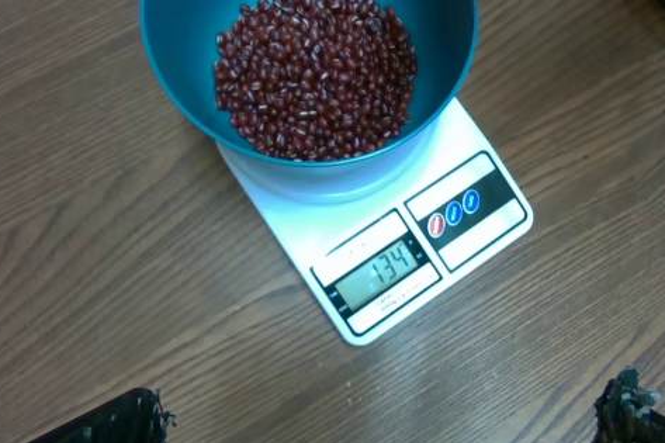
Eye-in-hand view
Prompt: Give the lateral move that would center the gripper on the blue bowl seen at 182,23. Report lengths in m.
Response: 0.110 metres to the left

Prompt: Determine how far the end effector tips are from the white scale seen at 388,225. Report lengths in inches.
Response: 8.1 inches

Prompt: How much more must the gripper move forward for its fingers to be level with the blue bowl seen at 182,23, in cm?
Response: 20.3 centimetres

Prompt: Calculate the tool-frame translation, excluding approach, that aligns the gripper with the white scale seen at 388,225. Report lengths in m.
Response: 0.002 metres to the right, then 0.040 metres down

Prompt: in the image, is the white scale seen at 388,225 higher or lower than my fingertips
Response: higher

